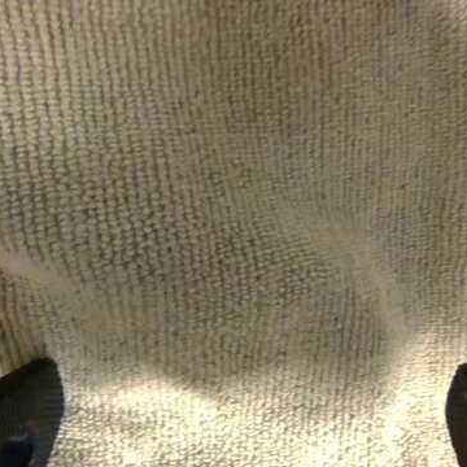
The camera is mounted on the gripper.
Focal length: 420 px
Right now, the cloth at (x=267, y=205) is 4.1 centimetres from the gripper tips.
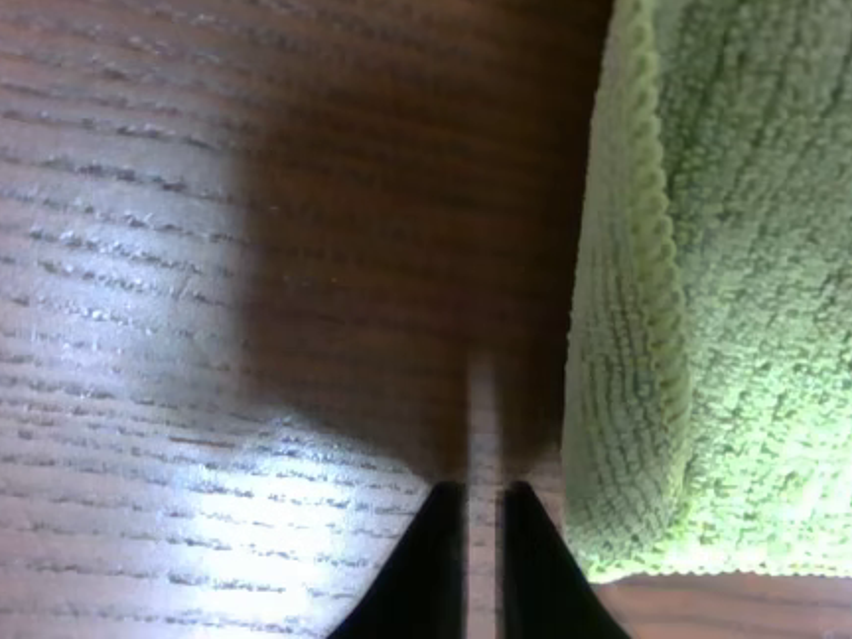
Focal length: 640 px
Right now, the lime-green cloth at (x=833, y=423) is 6.1 centimetres from the gripper tips.
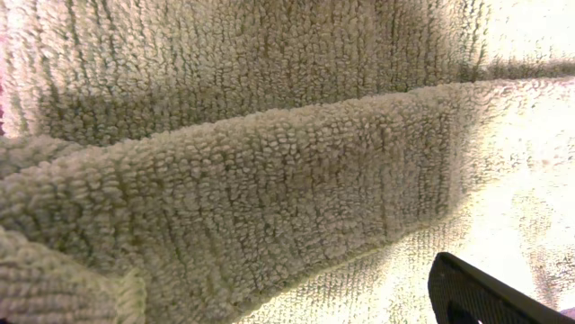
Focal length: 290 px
Right now, the cloth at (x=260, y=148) is 4.2 centimetres from the gripper tips.
